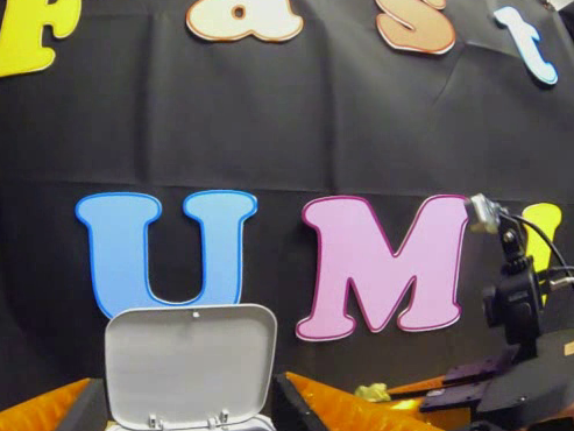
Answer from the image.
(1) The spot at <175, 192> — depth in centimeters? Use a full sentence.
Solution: From the viewpoint of this photo, the spot at <175, 192> is 64.7 cm away.
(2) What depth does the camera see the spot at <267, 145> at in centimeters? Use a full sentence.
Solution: The camera sees the spot at <267, 145> at a depth of 68.1 cm.
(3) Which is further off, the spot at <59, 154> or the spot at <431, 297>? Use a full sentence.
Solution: Of the spot at <59, 154> and the spot at <431, 297>, the camera is farther from the spot at <431, 297>.
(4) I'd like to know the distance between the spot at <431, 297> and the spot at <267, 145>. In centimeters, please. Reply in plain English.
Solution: Straight-line distance, the spot at <431, 297> to the spot at <267, 145>: 48.0 cm.
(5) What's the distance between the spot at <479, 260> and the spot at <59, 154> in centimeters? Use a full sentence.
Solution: Taking depth into account, the spot at <479, 260> and the spot at <59, 154> are 89.7 cm apart.
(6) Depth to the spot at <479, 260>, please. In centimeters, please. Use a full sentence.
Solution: Seen from the camera, the spot at <479, 260> lies at a depth of 73.3 cm.
